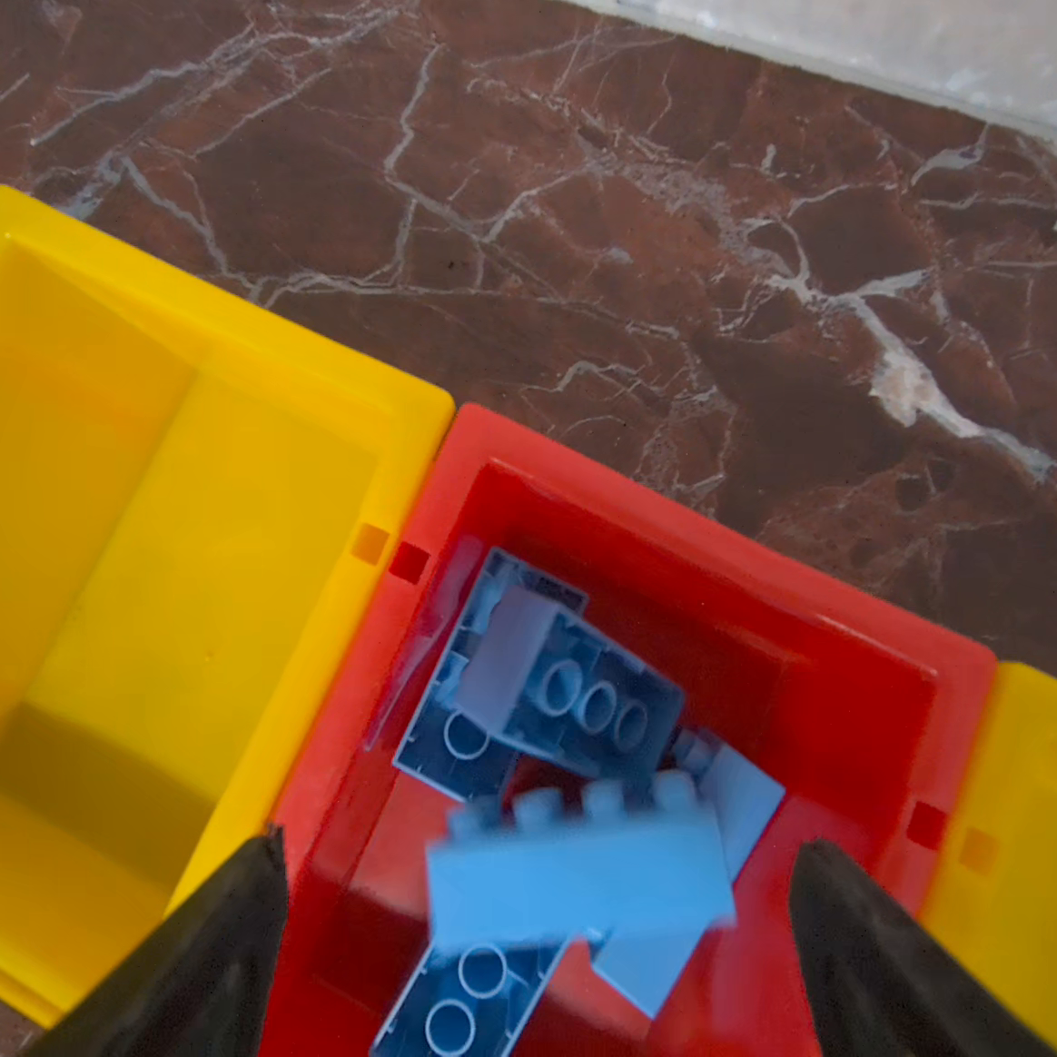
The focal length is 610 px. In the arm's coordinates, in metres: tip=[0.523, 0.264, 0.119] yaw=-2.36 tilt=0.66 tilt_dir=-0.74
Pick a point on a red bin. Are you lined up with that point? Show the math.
Red bin: pixel (849, 714)
Spot straight below the gripper: (532, 787)
Error right in the image: about 0.076 m
Error up in the image: about 0.014 m
Image right, in the arm's axes = (cos(yaw), sin(yaw)) = (cos(-2.36), sin(-2.36)) = (-0.710, -0.704)
Image up, in the arm's axes = (-sin(yaw), cos(yaw)) = (0.704, -0.710)
Move = error right * image right + error up * image up = 0.076 * (-0.710, -0.704) + 0.014 * (0.704, -0.710) = (-0.044, -0.063) m
Target = tip + move = (0.523, 0.264) + (-0.044, -0.063) = (0.479, 0.201) m
Length of the move = sqrt((-0.044)^2 + (-0.063)^2) = 0.077 m
Lined up (within 0.02 m)? 0.077 >= 0.02, so no
